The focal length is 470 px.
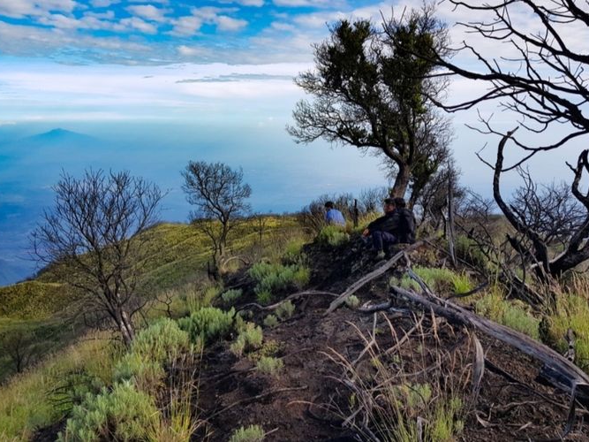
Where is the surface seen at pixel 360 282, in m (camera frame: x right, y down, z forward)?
(0.83, 0.77, 5.91)

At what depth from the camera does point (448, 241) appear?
8.46 m

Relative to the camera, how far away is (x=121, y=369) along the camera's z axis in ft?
15.6

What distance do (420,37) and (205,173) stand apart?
1873cm

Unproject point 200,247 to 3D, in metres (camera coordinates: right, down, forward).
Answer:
(-8.68, 2.42, 43.57)

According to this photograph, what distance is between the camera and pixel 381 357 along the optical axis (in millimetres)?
4177

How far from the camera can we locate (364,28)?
62.6 ft

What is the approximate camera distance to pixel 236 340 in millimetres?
5667

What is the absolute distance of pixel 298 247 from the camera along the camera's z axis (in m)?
10.8

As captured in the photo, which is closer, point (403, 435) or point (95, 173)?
point (403, 435)

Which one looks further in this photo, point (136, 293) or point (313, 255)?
point (136, 293)

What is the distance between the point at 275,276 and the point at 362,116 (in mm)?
14179

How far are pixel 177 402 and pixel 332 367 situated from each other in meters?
1.45

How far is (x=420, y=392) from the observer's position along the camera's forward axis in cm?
312

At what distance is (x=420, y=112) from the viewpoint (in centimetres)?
2074

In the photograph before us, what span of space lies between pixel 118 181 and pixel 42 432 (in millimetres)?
9830

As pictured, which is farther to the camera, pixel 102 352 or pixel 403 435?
pixel 102 352

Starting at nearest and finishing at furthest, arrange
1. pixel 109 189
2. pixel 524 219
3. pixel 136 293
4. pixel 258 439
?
pixel 258 439 < pixel 524 219 < pixel 109 189 < pixel 136 293

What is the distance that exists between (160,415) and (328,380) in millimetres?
1445

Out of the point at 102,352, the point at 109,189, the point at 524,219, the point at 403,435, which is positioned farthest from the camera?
the point at 109,189

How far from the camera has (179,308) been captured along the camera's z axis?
10195 mm

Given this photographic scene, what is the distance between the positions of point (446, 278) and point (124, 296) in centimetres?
996

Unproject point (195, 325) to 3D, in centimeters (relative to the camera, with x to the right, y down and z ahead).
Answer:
(-135, 143, 641)
